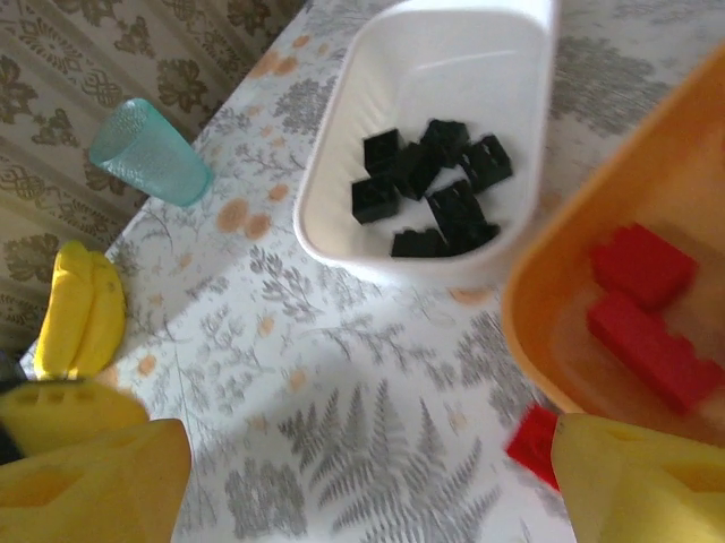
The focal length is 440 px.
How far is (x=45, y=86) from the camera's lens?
1.547 ft

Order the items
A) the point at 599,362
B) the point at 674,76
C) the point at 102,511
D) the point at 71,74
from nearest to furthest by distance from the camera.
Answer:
1. the point at 102,511
2. the point at 599,362
3. the point at 674,76
4. the point at 71,74

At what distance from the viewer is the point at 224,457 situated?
33.2 centimetres

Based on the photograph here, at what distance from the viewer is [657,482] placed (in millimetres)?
63

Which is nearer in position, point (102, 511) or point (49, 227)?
point (102, 511)

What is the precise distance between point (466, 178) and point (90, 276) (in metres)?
0.374

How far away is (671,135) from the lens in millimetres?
247

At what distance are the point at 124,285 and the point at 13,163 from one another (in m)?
0.184

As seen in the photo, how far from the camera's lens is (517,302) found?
0.745 ft

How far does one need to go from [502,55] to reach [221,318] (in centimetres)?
33.2

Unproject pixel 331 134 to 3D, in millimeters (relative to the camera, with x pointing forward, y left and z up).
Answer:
(344, 27, 107)

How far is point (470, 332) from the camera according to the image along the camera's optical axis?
293 mm

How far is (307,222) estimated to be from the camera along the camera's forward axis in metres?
0.312

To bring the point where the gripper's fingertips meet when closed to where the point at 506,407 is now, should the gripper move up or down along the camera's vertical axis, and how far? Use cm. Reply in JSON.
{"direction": "down", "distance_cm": 4.7}

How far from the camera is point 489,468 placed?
0.836 feet

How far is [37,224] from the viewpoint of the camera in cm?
52.0

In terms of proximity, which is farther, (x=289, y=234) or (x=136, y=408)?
(x=289, y=234)

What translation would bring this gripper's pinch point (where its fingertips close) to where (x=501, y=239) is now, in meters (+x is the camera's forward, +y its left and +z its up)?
(0.147, -0.072, 0.053)

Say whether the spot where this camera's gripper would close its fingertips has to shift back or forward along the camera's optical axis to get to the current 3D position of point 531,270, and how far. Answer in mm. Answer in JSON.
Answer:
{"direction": "forward", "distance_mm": 139}

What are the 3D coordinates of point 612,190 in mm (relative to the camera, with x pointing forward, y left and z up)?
(242, -136, 44)

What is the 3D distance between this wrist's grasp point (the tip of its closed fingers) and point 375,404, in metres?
0.214

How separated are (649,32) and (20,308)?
715mm

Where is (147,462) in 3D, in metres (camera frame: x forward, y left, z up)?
(0.078, 0.039, -0.034)

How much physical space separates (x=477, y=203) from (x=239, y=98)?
1.175 feet

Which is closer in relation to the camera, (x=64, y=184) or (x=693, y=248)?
(x=693, y=248)

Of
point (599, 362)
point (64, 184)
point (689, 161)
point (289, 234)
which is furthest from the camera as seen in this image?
point (64, 184)

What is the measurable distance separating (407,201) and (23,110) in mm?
430
